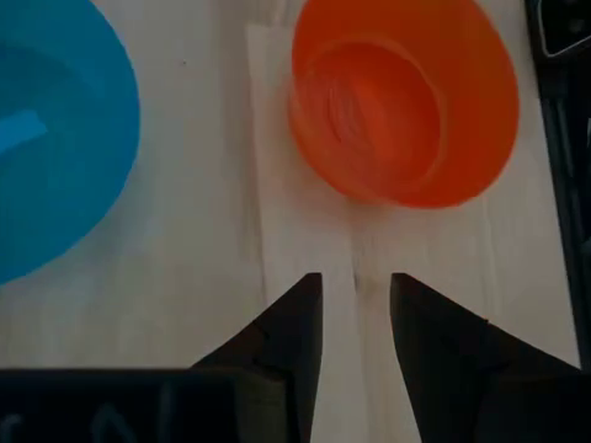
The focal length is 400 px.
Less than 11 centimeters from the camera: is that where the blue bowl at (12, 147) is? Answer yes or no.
No.

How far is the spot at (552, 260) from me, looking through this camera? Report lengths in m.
0.245

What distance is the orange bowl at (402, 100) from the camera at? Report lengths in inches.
8.8

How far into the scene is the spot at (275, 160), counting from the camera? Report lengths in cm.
20.0

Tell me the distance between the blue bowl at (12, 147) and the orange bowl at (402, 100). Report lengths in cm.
18.7

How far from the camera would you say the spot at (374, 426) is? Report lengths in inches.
7.8

